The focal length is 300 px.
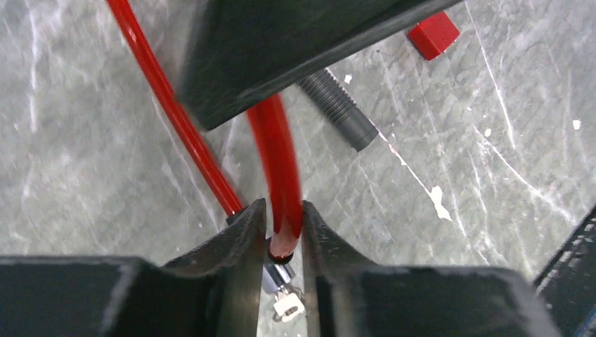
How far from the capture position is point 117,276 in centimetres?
3.3

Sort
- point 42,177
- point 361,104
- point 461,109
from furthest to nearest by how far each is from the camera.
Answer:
point 461,109 → point 361,104 → point 42,177

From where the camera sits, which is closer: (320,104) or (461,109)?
(320,104)

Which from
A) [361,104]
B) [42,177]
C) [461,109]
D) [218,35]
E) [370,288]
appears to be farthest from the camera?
[461,109]

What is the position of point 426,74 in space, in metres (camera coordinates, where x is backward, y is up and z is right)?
(-0.268, 0.086, 0.115)

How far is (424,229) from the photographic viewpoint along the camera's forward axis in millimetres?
260

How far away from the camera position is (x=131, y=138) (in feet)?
0.70

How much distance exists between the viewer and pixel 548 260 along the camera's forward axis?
0.938 feet

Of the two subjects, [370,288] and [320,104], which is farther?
[320,104]

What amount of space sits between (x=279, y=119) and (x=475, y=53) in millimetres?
270

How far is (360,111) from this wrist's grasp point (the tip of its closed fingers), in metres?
0.11

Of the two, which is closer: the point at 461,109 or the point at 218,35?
the point at 218,35

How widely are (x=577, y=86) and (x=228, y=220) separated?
14.36 inches

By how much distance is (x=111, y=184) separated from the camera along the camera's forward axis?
211 millimetres

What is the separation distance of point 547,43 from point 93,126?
0.41 m

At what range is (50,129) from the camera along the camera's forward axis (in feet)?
0.67

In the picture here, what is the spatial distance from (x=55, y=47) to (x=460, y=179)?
33.3 cm

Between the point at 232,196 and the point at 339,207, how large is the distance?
0.277ft

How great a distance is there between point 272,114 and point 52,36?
0.21 m

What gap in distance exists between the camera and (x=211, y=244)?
0.09m

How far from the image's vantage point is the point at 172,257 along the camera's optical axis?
21.7 cm

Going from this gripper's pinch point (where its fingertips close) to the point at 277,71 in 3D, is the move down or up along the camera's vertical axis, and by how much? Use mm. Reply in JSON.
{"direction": "up", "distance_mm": 43}

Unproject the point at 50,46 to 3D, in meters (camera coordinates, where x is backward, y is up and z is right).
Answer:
(-0.207, 0.085, -0.170)

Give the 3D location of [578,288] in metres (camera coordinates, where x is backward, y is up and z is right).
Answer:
(-0.290, -0.114, 0.271)

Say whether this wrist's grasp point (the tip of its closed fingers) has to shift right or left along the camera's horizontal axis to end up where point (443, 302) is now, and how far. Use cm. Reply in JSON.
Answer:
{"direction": "right", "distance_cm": 2.1}

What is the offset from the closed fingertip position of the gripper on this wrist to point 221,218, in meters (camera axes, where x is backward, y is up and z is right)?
(-0.076, -0.018, -0.050)

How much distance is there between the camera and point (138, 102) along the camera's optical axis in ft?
0.71
